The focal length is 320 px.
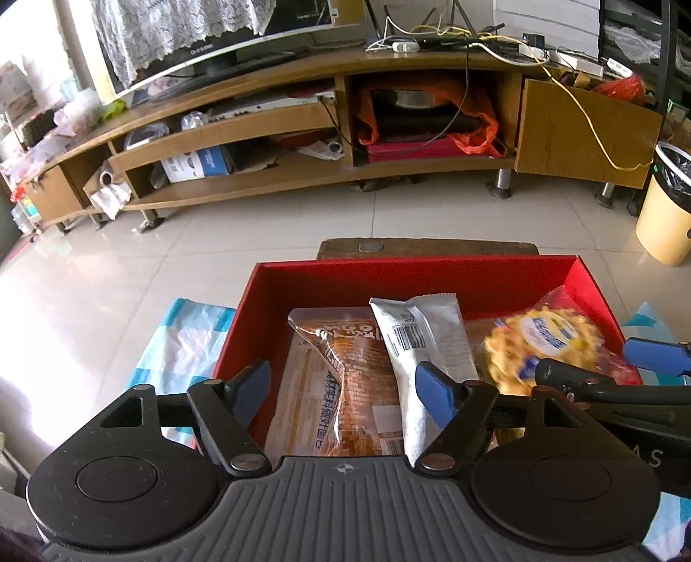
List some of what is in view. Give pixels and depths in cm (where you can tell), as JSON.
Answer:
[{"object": "long wooden stand", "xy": [302, 129], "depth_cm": 62.5}, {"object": "red box", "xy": [432, 276], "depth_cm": 25.0}, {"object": "lace-draped television", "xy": [207, 38]}, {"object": "bin", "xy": [665, 212]}]

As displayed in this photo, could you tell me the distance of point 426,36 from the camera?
1.901 ft

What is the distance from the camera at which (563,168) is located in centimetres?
60.9

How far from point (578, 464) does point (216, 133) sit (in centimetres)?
81.0

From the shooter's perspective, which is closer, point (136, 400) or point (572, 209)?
point (136, 400)

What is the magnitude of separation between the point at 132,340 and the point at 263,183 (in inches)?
20.19

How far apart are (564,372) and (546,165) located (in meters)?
0.705

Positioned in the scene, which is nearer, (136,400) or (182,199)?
(136,400)

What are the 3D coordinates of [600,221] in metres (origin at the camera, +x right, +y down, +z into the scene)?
(0.731, -0.204, 0.696)

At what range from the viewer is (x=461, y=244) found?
367 millimetres

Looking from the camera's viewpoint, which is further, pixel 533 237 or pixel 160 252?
pixel 160 252

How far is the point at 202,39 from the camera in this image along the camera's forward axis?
0.626 metres

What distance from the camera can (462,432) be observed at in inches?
2.83

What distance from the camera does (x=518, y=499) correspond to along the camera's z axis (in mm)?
44

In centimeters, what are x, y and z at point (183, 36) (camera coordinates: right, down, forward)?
(-45.5, -72.3, 61.0)

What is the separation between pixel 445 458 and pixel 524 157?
2.520 feet

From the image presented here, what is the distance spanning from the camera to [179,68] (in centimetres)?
69.0

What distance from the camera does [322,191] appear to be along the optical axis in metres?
0.912
